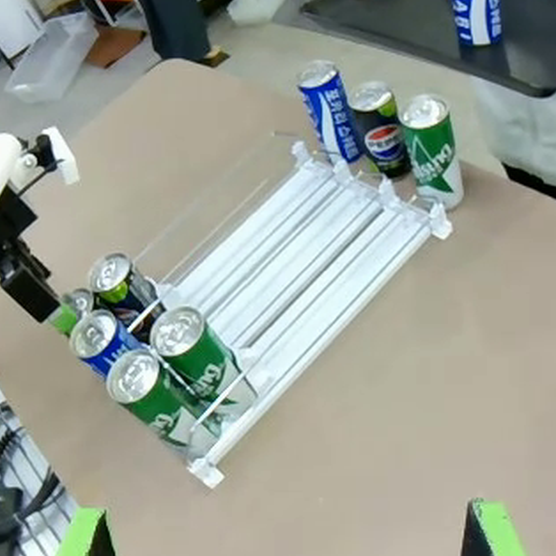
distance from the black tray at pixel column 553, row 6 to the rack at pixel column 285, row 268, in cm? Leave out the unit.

42.5

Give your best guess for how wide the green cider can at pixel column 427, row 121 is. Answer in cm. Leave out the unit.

4.9

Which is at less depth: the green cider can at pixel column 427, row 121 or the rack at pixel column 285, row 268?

green cider can

